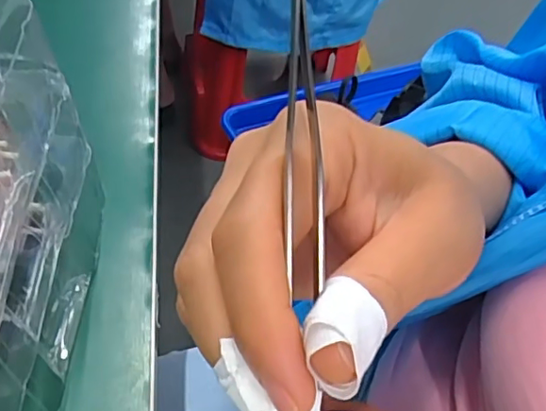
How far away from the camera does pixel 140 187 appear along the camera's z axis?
269mm

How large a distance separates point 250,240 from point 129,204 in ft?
0.480

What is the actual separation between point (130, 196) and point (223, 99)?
0.995m

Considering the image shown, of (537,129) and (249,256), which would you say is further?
(537,129)

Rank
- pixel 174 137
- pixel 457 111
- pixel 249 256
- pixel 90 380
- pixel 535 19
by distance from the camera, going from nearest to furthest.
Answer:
pixel 249 256 → pixel 90 380 → pixel 457 111 → pixel 535 19 → pixel 174 137

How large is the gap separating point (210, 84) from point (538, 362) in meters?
1.083

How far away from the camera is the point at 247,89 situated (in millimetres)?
1484

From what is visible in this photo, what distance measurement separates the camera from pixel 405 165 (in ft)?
0.521

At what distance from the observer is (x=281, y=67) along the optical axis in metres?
1.462

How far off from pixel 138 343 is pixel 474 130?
160 millimetres

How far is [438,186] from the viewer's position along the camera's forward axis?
16.1cm

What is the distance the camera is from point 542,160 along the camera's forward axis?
23.6 cm

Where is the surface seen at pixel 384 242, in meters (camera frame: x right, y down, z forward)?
(0.028, 0.010, 0.150)

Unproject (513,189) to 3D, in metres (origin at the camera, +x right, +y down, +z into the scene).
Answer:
(0.095, -0.005, 0.242)

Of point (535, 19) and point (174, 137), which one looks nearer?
point (535, 19)

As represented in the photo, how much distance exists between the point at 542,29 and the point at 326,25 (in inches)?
33.27

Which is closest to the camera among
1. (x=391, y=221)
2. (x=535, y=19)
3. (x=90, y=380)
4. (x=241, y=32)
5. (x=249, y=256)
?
(x=249, y=256)

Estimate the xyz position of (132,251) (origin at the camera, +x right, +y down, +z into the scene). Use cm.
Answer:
(-6.2, 2.0, 24.2)

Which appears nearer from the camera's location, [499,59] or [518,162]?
[518,162]

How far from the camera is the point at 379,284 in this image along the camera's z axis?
0.137m

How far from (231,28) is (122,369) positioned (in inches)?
36.45

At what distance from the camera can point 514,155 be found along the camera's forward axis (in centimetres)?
23.8

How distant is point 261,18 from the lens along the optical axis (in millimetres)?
1043
